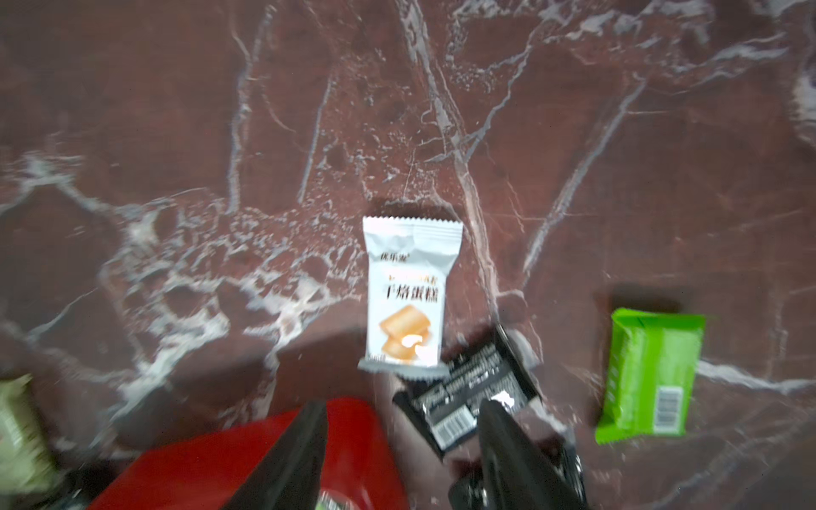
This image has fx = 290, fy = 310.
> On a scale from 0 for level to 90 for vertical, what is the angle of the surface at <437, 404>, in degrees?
4 degrees.
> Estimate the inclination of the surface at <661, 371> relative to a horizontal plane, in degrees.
2 degrees.
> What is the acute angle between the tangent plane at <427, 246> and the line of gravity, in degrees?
82 degrees.
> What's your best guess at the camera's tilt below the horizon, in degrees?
78 degrees.
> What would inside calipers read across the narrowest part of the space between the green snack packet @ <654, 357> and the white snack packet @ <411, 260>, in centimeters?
9.6 centimetres.
